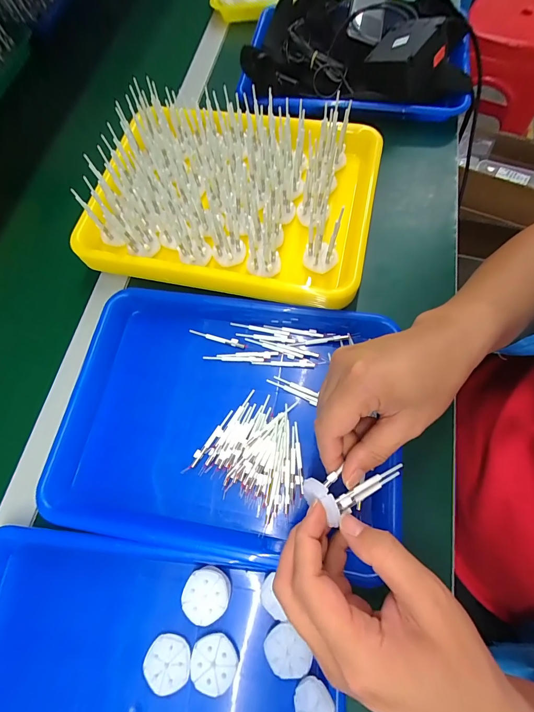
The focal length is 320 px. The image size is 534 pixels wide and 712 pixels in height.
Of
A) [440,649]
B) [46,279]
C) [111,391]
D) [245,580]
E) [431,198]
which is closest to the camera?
[440,649]

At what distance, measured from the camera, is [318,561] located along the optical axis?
203 millimetres

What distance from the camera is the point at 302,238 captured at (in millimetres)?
393

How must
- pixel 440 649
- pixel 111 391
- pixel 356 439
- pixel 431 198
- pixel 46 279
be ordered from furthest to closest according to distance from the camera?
1. pixel 46 279
2. pixel 431 198
3. pixel 111 391
4. pixel 356 439
5. pixel 440 649

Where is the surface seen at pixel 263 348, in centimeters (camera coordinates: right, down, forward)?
(-0.4, -0.8, 35.9)

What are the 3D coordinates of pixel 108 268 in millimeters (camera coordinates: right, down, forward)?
(-185, -101, 371)

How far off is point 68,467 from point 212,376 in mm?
165

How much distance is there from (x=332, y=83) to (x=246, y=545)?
59.4 centimetres

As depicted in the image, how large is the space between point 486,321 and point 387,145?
331mm

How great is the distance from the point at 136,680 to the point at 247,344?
1.031ft

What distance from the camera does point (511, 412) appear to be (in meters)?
0.305

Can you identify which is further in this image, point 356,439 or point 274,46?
point 274,46

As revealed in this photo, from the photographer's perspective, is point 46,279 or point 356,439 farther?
point 46,279

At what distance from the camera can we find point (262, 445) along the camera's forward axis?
1.030 ft

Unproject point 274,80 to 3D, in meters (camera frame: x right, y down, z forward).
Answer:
(0.011, -0.383, 0.443)

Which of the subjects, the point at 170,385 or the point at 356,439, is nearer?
the point at 356,439

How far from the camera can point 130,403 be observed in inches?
13.60

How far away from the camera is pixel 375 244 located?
0.416 meters

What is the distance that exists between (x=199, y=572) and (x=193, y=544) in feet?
0.084

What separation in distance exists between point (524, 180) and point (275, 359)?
83.1 centimetres

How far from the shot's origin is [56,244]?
2.314 ft

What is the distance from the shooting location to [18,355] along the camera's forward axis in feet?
2.418

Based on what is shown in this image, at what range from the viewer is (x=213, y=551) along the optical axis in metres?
0.274
